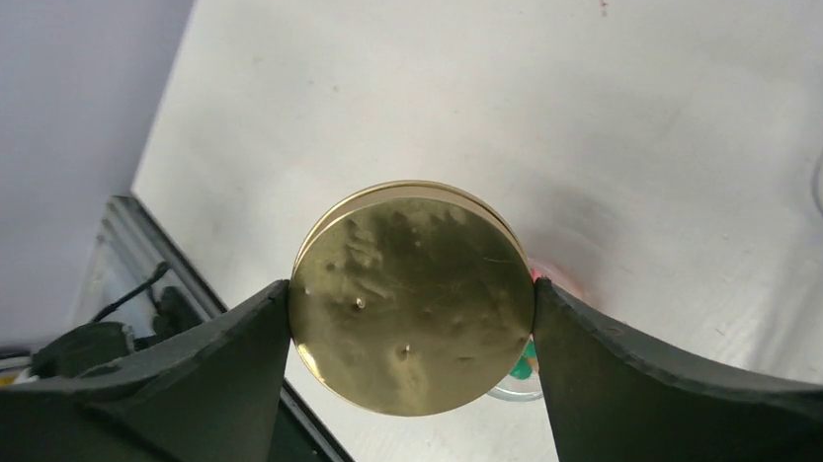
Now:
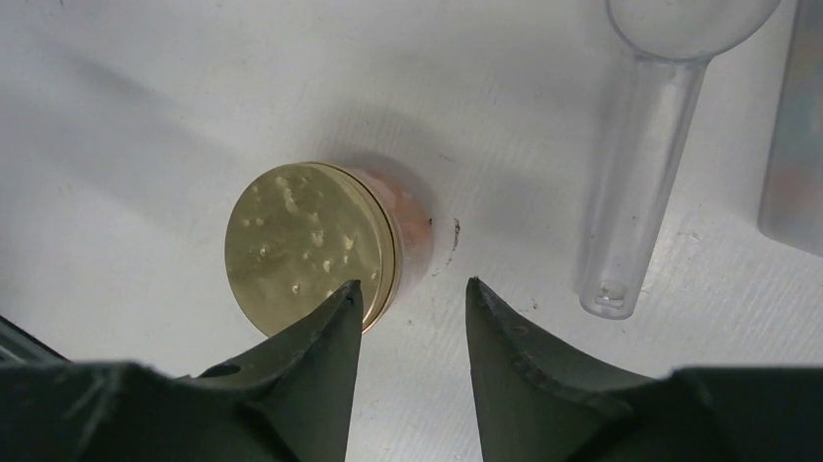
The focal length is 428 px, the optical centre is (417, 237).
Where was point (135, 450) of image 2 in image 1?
on the gripper
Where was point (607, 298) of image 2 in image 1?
hidden
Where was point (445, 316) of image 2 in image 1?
hidden
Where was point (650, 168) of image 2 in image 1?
out of view
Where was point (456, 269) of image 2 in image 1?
hidden
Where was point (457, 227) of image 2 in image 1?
hidden
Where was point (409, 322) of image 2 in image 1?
hidden
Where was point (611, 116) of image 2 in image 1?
[802, 273]
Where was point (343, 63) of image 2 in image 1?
[553, 177]
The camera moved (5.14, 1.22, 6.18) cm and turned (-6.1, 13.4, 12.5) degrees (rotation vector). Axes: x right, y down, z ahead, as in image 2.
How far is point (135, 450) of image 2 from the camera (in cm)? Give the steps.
Same point in image 1: it moves with the camera, so can't triangulate
Estimated depth ≈ 3.5 cm
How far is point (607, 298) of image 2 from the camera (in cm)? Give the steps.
Same point in image 1: hidden, so can't triangulate
Estimated depth ≈ 19.2 cm
